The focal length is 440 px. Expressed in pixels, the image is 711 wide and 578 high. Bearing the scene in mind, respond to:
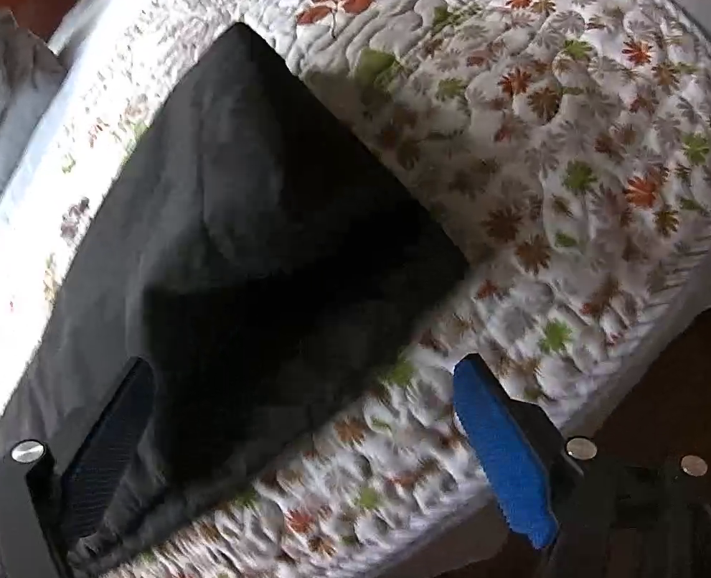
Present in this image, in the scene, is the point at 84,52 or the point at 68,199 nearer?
the point at 68,199

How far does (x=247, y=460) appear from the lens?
0.190 meters

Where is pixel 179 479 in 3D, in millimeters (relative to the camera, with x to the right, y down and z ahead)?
(-84, 97, 193)

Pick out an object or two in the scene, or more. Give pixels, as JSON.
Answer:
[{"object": "pants", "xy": [260, 226]}]

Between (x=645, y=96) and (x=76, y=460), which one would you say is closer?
(x=76, y=460)

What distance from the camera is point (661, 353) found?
158 mm

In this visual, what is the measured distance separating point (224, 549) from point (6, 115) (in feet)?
3.703

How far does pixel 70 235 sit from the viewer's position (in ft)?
1.409

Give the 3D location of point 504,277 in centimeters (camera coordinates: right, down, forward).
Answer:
(5.7, -0.3, 16.3)

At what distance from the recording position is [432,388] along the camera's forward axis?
173 millimetres

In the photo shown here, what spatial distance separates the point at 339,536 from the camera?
18.3 cm

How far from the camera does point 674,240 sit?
14.6 cm

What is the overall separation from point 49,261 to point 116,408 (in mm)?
494

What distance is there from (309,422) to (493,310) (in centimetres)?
8.7

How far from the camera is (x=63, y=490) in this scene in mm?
62

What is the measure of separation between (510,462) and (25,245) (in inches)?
30.14

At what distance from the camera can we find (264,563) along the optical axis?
0.192 metres

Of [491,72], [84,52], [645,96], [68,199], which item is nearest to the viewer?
[645,96]
